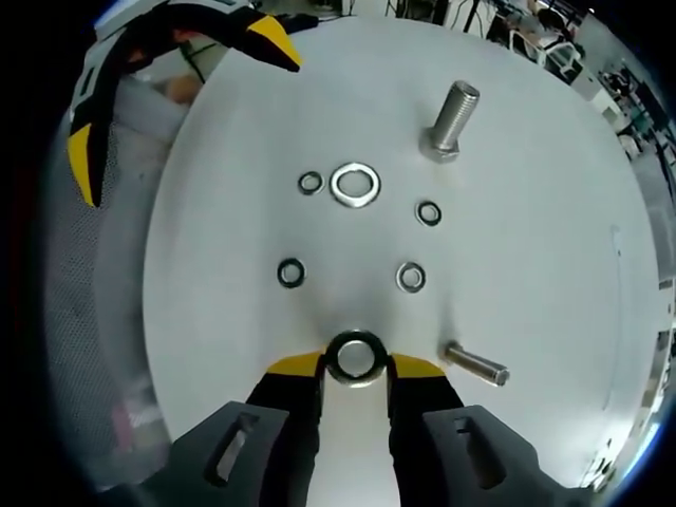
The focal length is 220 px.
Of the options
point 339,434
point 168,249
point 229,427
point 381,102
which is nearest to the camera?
point 229,427

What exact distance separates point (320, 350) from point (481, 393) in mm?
118

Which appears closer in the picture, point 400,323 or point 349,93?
point 400,323

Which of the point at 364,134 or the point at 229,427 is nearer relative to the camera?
the point at 229,427

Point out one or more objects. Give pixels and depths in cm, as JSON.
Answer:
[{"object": "large washer", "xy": [355, 357], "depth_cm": 12.3}, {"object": "small upright bolt", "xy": [475, 365], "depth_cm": 8.4}]

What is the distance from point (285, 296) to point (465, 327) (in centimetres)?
11.6

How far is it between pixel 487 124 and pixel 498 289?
162mm

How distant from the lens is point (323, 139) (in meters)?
0.155

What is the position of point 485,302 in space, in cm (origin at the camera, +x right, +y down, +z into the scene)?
(9.5, 3.1, 12.8)

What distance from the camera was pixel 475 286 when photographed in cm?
13.1

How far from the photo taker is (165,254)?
142 mm

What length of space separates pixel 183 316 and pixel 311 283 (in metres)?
0.104

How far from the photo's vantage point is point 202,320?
0.131 metres

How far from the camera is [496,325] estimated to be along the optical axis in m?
0.125

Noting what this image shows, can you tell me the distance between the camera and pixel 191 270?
0.452 ft

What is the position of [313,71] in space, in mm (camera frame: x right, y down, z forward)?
(-34, -200, 178)

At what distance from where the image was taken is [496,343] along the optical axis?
0.401 feet

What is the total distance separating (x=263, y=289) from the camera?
0.134m
